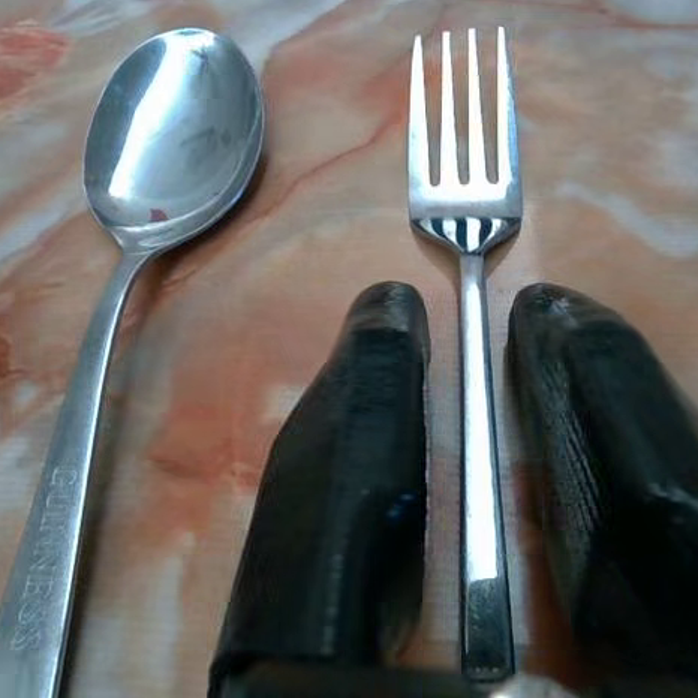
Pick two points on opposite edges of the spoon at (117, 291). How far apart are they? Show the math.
Physical size ≈ 10.9 cm
Opposite edges: (1, 600), (214, 35)
Size in the image = √((214 − 1)² + (600 − 35)²) = 604 px
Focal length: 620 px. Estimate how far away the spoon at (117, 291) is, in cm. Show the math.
Distance from the camera = focal length × physical size / size in the image = 620 × 10.9 / 604 = 11.2 cm
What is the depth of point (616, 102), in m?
0.134
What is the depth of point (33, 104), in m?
0.160
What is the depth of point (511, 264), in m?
0.111
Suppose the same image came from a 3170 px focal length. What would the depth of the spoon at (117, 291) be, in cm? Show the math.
Distance from the camera = focal length × physical size / size in the image = 3170 × 10.9 / 604 = 57.2 cm
